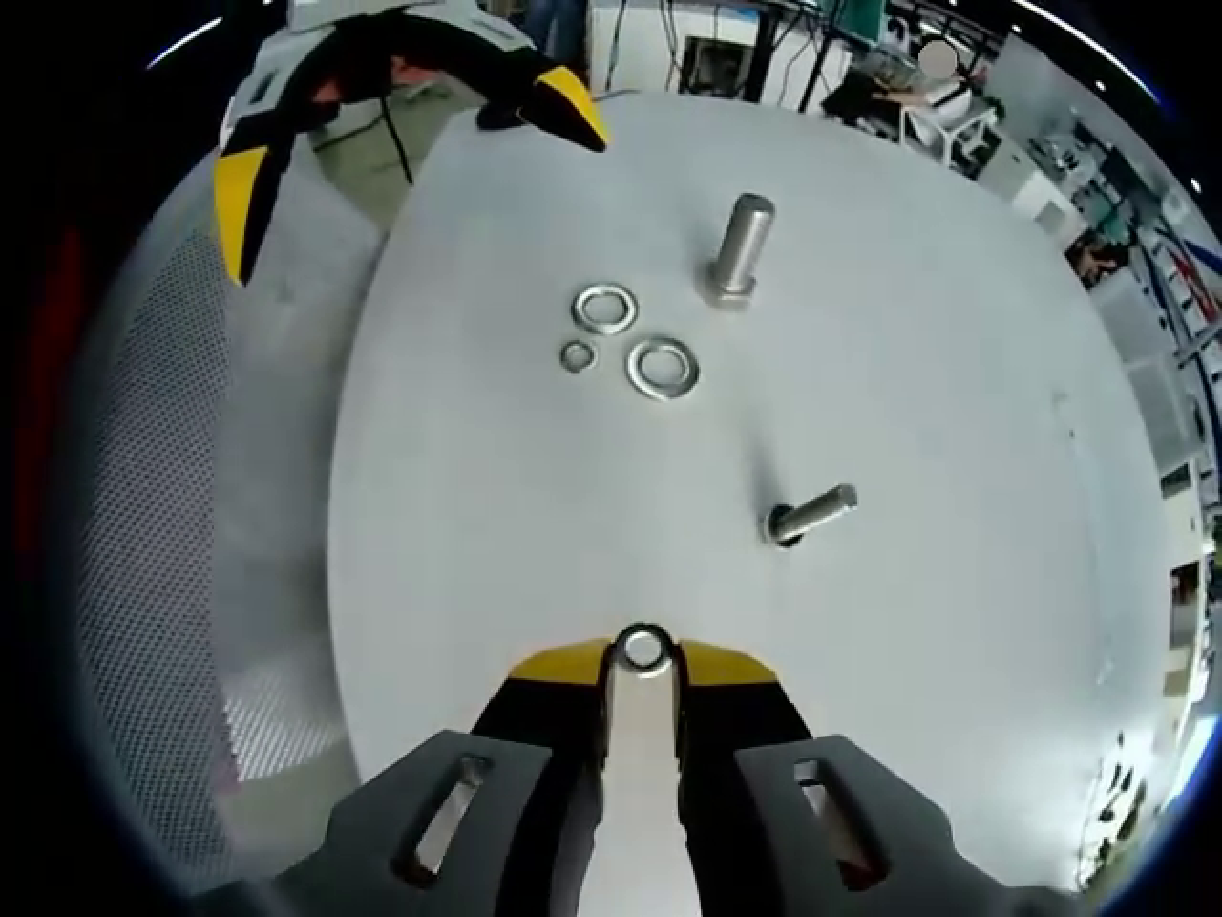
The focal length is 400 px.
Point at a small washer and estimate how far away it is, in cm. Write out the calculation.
Position in the image: (596, 291)
Edge pixels: (571, 309), (638, 309)
Apparent size = 638 - 571 = 67 px
Real size: about 3.5 cm
Distance = focal length * real size / apparent size = 400 * 3.5 / 67 = 20.9 cm
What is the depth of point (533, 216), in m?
0.23
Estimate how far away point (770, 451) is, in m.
0.18
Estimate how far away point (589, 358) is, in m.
0.19
